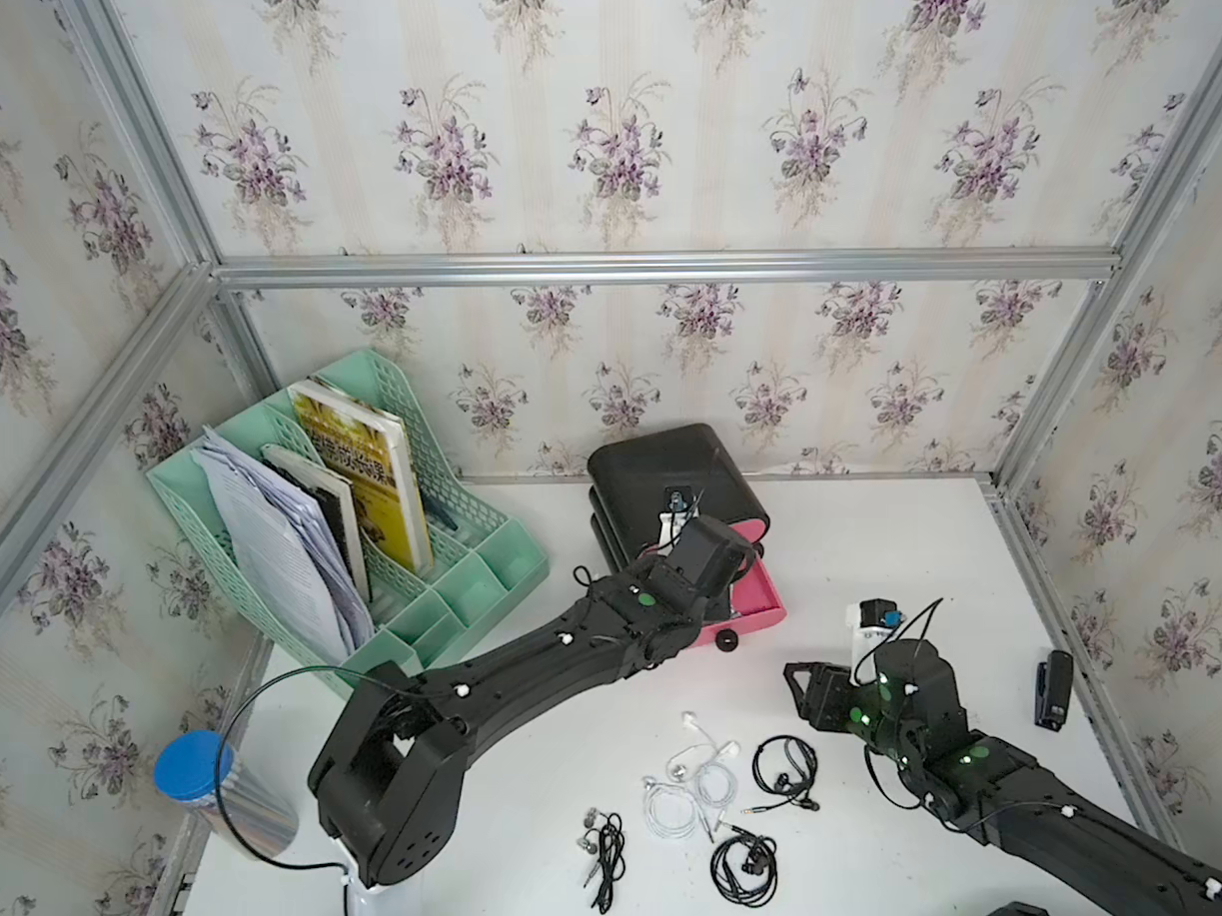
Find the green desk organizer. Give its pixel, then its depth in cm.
(323, 500), 92.9 cm
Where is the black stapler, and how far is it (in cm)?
(1053, 676), 95.6 cm
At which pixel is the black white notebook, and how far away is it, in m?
(339, 495), 0.924 m
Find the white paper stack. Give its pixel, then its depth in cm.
(282, 533), 77.6 cm
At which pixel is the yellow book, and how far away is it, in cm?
(370, 447), 92.8 cm
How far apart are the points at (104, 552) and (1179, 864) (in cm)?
100.5
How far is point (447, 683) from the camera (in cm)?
50.5
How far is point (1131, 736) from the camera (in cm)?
98.7
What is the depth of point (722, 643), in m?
0.932
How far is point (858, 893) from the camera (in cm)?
82.0
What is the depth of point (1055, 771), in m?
0.929
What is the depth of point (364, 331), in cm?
105.4
